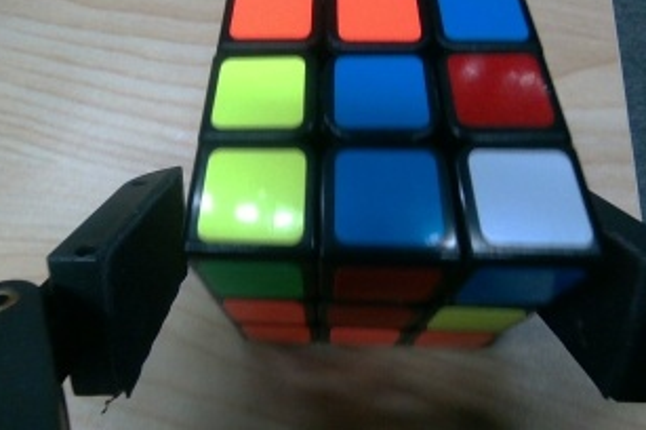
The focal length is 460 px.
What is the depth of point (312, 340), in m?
0.105
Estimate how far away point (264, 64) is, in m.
0.068
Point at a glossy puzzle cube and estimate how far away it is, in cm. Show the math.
Location: (392, 224)
Endpoints: (196, 165), (577, 165)
Size in pixels = 577 - 196 = 381 px
Physical size ≈ 5.0 cm
Depth = focal length · physical size / size in pixels = 460 · 5.0 / 381 = 6.0 cm
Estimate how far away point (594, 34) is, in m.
0.154
